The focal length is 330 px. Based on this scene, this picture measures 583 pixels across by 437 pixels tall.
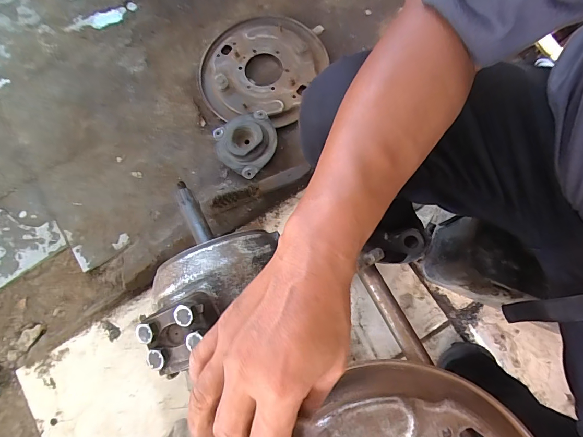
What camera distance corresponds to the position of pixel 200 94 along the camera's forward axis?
30.61 inches

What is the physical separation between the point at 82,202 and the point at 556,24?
825 millimetres

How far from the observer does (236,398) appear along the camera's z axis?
19.5cm

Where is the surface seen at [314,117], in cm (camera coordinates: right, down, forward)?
(2.3, -10.1, 32.7)

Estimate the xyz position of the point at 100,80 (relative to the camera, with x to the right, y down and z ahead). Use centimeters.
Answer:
(-46.3, -33.5, 80.0)

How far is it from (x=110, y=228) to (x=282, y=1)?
693 mm

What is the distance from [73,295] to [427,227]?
30.53 inches

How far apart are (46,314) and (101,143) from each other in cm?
39.0

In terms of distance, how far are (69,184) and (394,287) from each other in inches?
29.52

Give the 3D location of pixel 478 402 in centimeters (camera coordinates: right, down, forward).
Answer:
(18.0, 17.8, 31.8)

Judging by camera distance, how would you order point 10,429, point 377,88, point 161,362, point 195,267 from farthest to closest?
point 10,429, point 195,267, point 161,362, point 377,88

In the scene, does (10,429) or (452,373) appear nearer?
(452,373)

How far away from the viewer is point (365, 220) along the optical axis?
0.215 meters

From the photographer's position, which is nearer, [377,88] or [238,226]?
[377,88]

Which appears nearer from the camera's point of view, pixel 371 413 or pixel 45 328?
pixel 371 413

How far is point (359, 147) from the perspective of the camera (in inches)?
8.82

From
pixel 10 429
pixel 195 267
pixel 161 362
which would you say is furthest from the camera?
pixel 10 429

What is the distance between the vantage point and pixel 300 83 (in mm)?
766

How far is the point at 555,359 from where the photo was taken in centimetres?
64.4

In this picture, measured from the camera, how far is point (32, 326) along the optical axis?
693 millimetres

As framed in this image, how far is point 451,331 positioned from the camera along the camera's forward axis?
0.666 metres

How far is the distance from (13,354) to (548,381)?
1.071 metres

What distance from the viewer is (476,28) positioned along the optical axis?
220 millimetres
